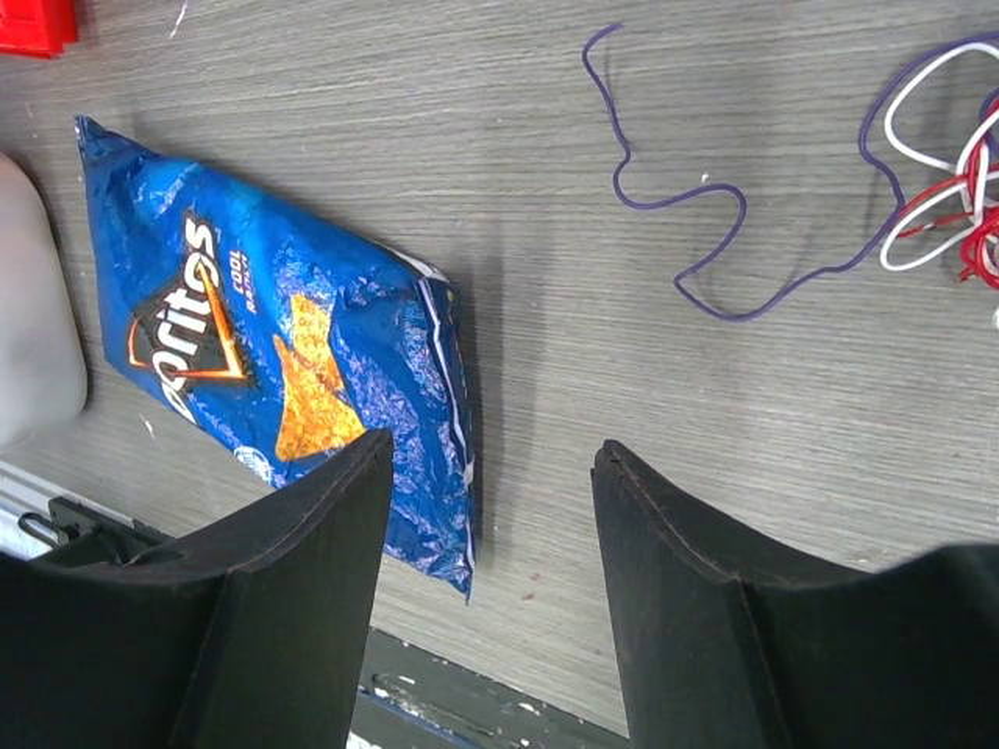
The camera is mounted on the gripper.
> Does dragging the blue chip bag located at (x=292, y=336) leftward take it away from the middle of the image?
yes
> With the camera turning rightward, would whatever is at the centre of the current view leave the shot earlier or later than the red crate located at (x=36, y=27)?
later
